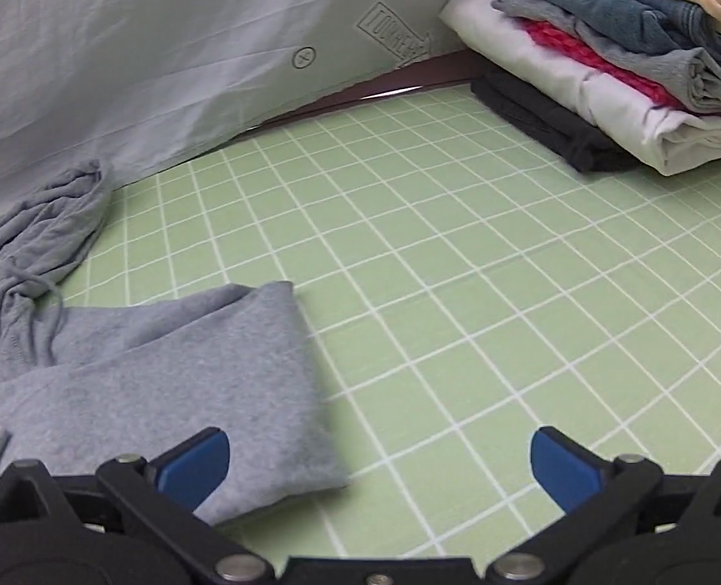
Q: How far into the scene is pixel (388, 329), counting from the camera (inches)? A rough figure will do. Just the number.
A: 11
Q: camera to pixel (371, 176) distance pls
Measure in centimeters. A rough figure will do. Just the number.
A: 41
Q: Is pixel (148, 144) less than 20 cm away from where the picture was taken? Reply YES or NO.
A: NO
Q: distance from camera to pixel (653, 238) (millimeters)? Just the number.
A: 317
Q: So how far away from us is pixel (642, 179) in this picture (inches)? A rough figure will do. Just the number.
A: 15
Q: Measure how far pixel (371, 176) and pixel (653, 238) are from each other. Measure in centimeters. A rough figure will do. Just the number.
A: 24
